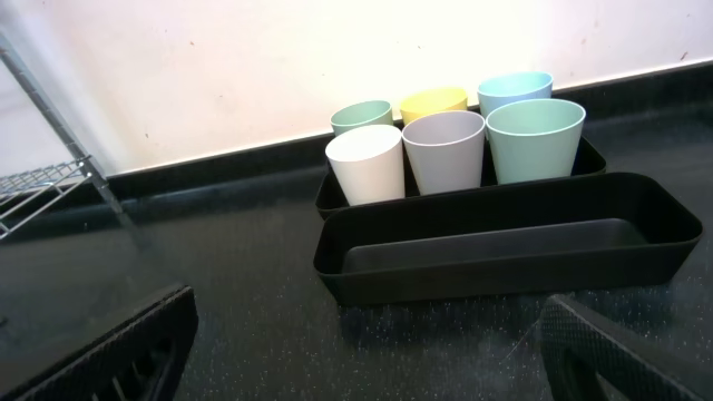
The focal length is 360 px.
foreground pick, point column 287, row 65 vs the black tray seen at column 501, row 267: The black tray seen at column 501, row 267.
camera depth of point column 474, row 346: 9.6 inches.
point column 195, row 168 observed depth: 23.1 inches.
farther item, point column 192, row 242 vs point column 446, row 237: Point column 192, row 242.
